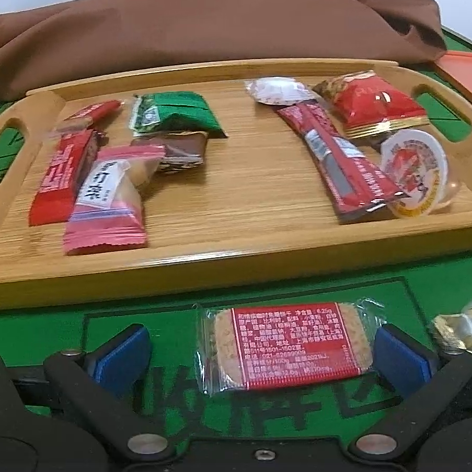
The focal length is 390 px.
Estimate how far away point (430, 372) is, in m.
0.098
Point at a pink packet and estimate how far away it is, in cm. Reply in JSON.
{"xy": [107, 207], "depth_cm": 17.9}
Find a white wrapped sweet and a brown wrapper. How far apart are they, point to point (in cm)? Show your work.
White wrapped sweet: at (279, 90), depth ≈ 28.7 cm
Brown wrapper: at (183, 152), depth ≈ 22.0 cm
Gap across the image ≈ 8.7 cm
Depth gap = 28.7 - 22.0 = 6.7 cm
Distance = √(gap across the image² + depth gap²) = √(8.7² + 6.7²) = 11.0 cm
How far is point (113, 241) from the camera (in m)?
0.177
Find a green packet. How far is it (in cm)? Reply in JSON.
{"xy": [175, 114], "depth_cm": 24.6}
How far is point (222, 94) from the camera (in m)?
0.325
